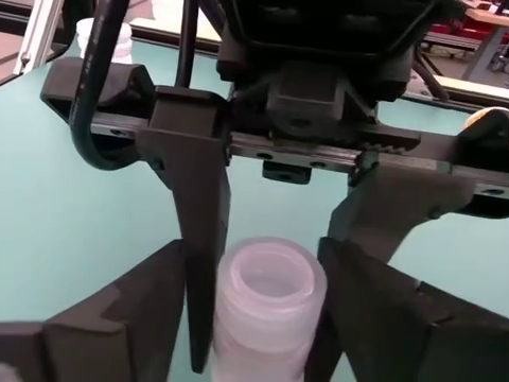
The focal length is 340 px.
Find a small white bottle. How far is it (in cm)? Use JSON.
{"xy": [265, 297], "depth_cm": 9.1}
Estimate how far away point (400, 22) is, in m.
0.09
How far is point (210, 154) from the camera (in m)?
0.10
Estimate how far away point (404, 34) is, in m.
0.09
